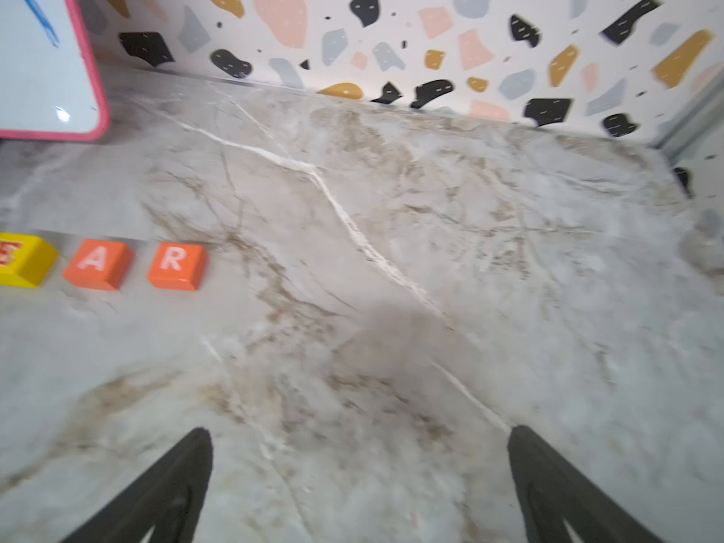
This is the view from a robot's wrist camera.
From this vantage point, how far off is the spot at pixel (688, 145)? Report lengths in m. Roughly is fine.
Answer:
0.38 metres
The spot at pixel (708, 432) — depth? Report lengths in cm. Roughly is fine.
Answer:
21 centimetres
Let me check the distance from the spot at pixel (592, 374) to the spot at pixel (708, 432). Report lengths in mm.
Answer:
80 millimetres
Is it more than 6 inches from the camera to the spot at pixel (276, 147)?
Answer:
yes
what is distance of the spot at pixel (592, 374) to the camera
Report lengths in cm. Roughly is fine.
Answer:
22 centimetres
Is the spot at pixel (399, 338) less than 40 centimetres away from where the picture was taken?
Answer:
yes
